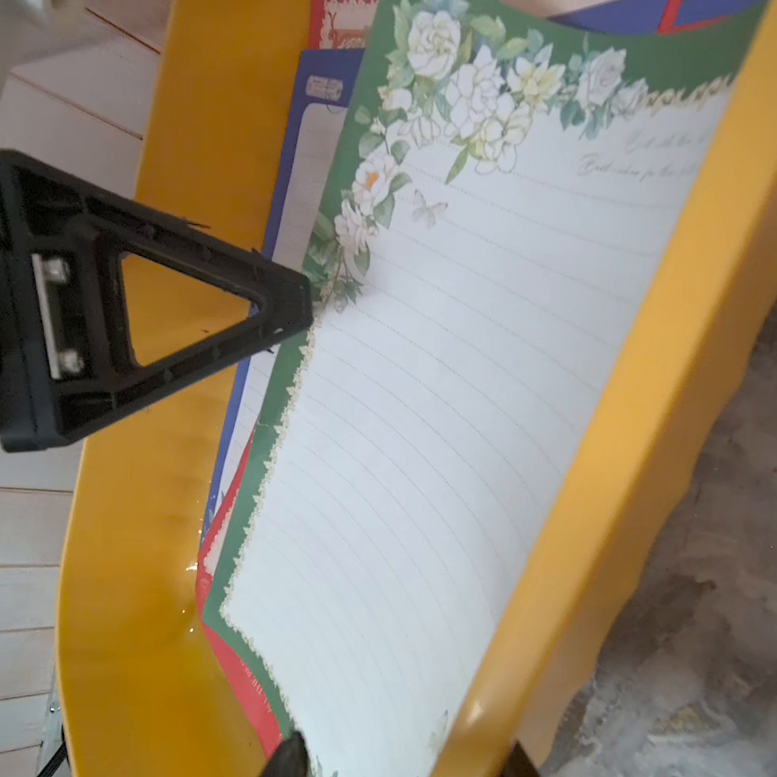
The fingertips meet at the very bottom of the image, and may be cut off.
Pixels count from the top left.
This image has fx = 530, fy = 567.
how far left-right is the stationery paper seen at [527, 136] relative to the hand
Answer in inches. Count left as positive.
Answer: -1.3
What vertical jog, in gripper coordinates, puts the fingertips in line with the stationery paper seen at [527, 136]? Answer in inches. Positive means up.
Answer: 3.9
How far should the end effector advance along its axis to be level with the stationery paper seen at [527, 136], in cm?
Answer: 10.9
